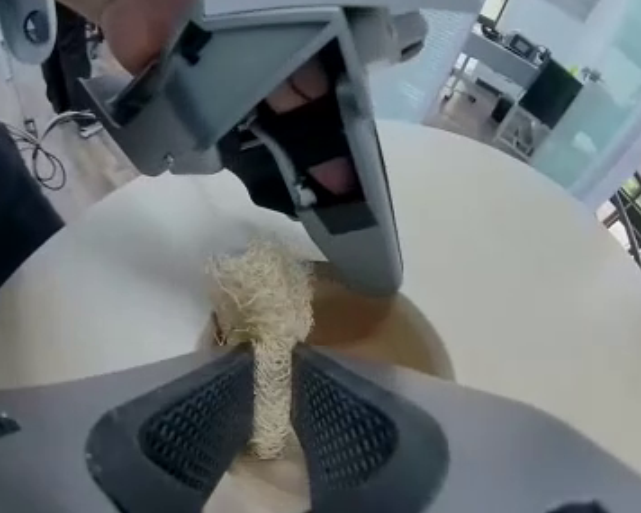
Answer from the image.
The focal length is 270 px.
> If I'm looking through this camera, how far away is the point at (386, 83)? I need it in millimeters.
1363
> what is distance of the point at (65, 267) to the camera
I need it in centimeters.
14.6
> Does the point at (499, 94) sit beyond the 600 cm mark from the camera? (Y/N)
N
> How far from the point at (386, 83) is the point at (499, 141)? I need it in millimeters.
1656
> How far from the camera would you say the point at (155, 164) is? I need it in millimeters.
110
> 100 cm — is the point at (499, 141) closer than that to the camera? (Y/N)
N
